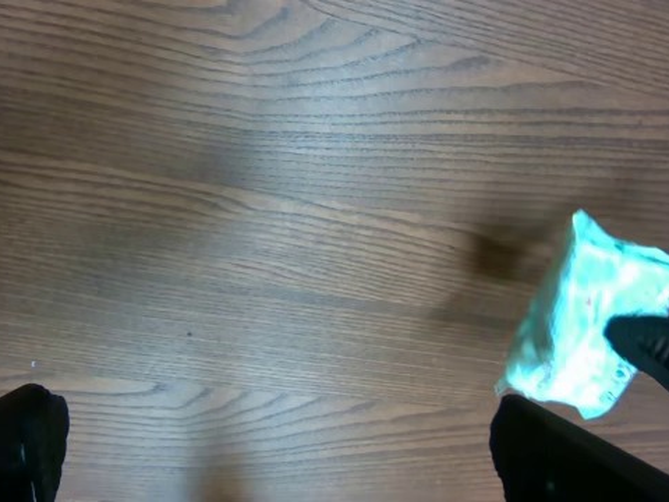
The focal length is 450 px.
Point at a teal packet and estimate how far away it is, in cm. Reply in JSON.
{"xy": [612, 278], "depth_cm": 26.2}
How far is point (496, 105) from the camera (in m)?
0.326
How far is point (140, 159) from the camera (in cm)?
30.5
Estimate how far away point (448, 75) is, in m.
0.316
